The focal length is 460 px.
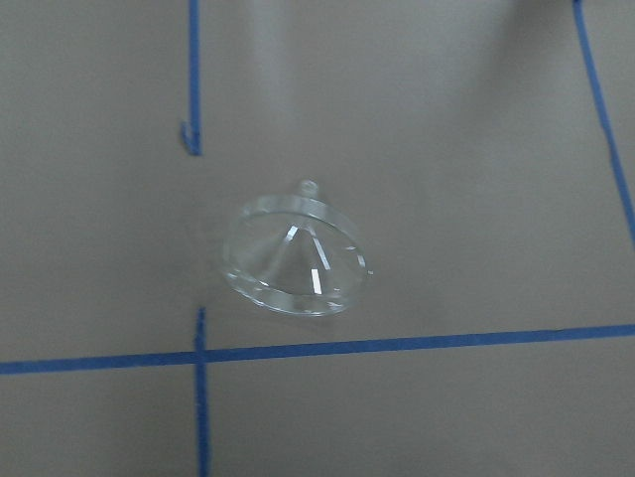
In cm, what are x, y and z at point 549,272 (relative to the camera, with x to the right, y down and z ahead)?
(20.3, 2.8, 40.5)

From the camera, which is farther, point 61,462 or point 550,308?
point 550,308

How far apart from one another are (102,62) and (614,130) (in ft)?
1.625

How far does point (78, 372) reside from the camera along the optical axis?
36.8cm

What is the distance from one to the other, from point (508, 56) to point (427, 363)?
312 millimetres

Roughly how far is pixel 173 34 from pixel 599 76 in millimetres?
423

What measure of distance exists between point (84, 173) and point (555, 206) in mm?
425

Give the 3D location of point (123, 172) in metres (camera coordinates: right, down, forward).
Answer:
(-0.174, -0.061, 0.412)

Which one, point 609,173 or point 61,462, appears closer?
point 61,462

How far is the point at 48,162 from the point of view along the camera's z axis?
1.351 ft

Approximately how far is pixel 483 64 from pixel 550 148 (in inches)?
4.16

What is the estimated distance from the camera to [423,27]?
1.524 feet

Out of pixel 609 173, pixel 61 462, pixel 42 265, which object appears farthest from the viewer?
pixel 609 173

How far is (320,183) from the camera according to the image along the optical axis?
1.369 ft

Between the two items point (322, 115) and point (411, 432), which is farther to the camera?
point (322, 115)

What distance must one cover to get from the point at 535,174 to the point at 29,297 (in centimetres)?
45.6

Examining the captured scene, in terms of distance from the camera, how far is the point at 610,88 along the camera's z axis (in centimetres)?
45.4

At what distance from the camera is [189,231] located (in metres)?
0.400

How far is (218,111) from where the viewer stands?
431 millimetres

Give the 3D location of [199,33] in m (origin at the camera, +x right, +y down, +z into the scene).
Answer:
(-0.116, -0.203, 0.451)

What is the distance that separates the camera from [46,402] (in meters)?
0.362

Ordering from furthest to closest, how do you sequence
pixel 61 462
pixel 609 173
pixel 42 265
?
pixel 609 173 → pixel 42 265 → pixel 61 462

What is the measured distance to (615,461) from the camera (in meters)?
0.369
